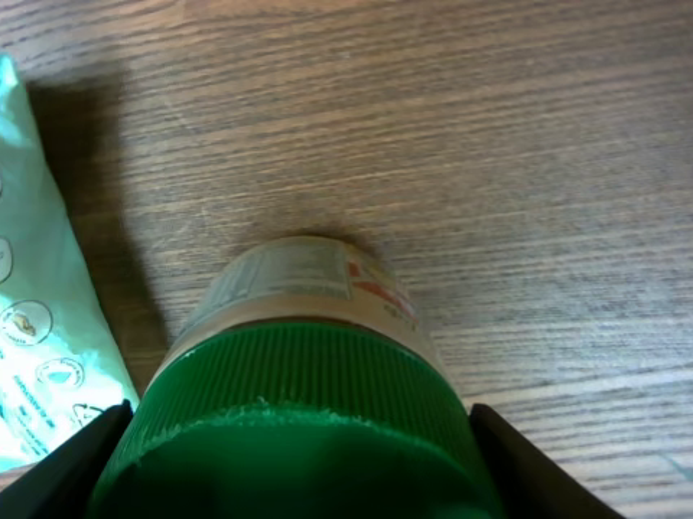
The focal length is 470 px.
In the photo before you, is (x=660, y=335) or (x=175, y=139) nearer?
(x=175, y=139)

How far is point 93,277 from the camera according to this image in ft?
0.454

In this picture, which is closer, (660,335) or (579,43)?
(579,43)

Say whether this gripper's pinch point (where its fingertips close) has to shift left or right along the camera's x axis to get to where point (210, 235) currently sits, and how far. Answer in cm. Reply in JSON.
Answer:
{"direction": "left", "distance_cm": 3.1}

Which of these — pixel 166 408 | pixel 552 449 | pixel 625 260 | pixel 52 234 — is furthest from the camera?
pixel 552 449

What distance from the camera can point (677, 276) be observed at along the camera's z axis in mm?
144

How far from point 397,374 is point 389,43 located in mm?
90

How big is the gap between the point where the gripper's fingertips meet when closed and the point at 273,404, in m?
0.043

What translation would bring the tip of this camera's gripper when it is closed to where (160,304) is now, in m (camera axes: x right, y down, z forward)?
(-0.048, -0.020, 0.048)

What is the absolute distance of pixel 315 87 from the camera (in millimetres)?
124

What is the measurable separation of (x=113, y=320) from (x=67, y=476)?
3.62 inches

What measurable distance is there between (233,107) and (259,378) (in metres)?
0.089

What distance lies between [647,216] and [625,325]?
0.033m

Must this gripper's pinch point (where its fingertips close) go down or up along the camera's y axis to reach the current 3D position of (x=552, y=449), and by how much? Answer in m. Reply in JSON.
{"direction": "down", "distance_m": 0.028}

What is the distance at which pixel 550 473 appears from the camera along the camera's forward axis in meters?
0.069

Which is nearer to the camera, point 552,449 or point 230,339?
point 230,339

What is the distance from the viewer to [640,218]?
138 millimetres

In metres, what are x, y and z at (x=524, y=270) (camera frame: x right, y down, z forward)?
(0.051, 0.003, 0.142)

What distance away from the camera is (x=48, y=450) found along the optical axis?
0.130 meters

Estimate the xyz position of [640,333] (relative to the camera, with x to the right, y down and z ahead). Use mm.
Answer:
(87, 22, 149)

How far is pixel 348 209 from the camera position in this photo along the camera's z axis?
13.4 cm

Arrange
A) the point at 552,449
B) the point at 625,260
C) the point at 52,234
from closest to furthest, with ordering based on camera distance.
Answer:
the point at 52,234 < the point at 625,260 < the point at 552,449

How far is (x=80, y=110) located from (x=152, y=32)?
30 millimetres

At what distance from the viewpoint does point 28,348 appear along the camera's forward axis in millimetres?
114

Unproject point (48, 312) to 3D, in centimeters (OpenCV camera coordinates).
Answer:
(-7.8, 1.4, 11.4)

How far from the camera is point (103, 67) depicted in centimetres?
12.0

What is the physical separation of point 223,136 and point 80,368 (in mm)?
76
